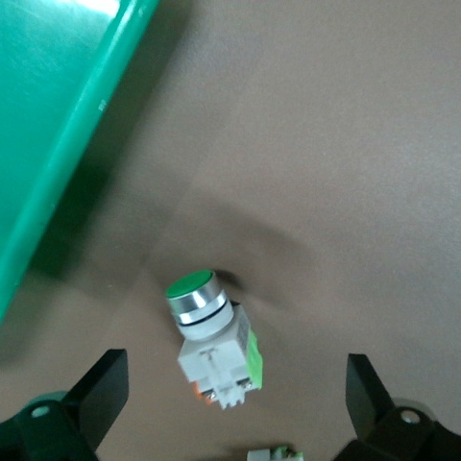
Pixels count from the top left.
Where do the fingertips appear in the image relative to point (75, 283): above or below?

below

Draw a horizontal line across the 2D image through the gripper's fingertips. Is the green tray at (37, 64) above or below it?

above

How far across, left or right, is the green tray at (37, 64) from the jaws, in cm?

left 8.9 cm

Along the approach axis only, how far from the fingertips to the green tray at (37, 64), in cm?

around 1.2 cm

